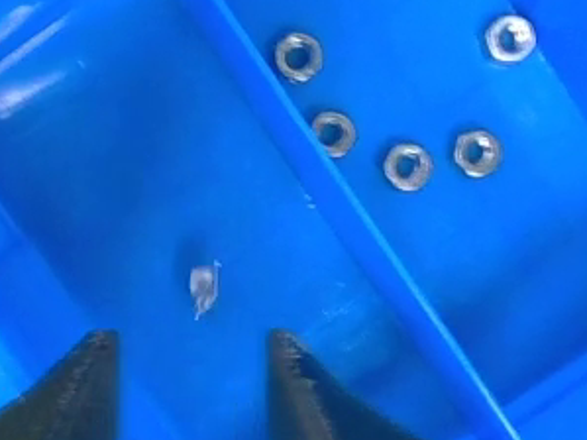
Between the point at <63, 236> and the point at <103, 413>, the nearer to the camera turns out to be the point at <103, 413>.
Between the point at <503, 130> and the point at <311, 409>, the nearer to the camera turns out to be the point at <311, 409>.
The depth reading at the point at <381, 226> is 24.2cm.
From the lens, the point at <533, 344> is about 25.1cm away.
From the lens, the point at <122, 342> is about 23.2cm away.
